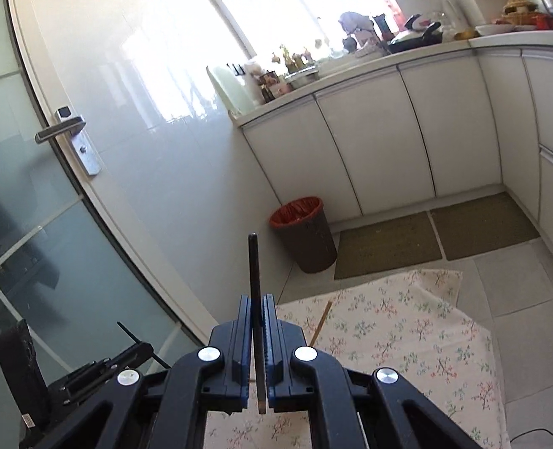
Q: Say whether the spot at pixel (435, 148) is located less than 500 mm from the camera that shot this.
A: no
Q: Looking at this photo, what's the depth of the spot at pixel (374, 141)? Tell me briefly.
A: Looks like 1076 mm.
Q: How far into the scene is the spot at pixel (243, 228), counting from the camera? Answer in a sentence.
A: The spot at pixel (243, 228) sits about 1074 mm away.
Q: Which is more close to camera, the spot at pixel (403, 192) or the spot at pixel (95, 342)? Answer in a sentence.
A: I'd say the spot at pixel (95, 342).
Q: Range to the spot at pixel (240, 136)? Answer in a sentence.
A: The depth is 1220 mm.
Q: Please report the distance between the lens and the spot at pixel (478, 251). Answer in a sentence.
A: It's roughly 824 mm from the lens.
